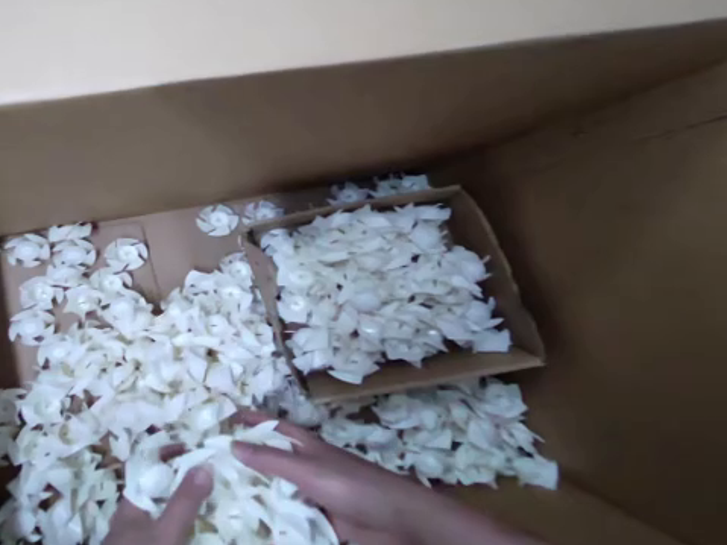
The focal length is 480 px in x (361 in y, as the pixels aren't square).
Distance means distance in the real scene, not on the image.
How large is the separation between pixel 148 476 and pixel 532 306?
1.164 ft

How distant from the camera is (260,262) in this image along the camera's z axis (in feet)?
1.465

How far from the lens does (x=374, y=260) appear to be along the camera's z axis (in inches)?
18.65

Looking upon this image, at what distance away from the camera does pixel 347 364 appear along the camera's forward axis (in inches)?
18.98

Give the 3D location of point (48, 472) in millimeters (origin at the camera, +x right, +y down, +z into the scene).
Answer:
(-275, 239, 429)

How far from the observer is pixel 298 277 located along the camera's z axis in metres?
0.454

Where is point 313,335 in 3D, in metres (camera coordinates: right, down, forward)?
(-0.049, 0.077, 0.485)

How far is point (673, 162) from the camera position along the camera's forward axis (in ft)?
1.130

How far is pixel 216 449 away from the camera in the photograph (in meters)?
0.381

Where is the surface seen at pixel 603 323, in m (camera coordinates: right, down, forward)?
(0.167, 0.042, 0.459)

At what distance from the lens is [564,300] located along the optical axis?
0.479m

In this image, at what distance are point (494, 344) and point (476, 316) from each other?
0.107 ft

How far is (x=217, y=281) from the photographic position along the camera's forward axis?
480 mm

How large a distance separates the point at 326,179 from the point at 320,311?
18.4cm

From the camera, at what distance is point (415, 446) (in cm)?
57.9
